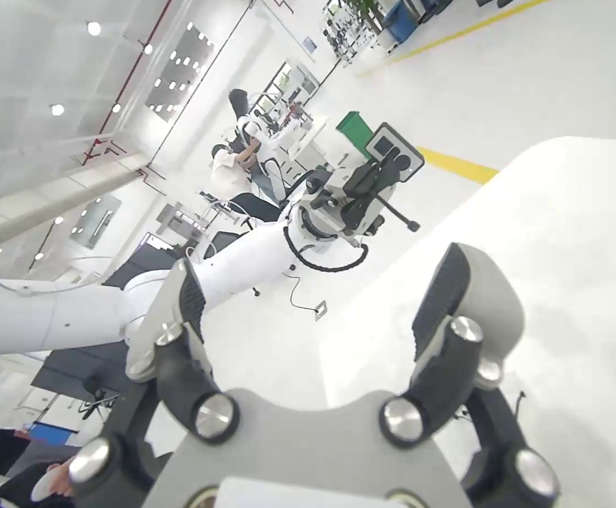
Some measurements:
- Compared with the surface at (405, 21), is the surface at (193, 49) closer to the camera? (Y/N)
= N
- In three-dimensional space, how far apart are the surface at (431, 194) and the surface at (399, 98)? I need it in metres.
= 2.06
- Find the depth of the surface at (87, 357). I need it in metres.
= 3.14
- Of the surface at (431, 194) and the surface at (134, 54), which has the smaller depth?
= surface at (431, 194)
- Which is closer: the surface at (472, 440), the surface at (399, 98)?
= surface at (472, 440)
- How far off is the surface at (87, 357) from the surface at (193, 49)? I need it in metres.
= 6.65
- What's the 3D distance the surface at (134, 54) to the surface at (405, 21)? I need it in metres.
= 5.82
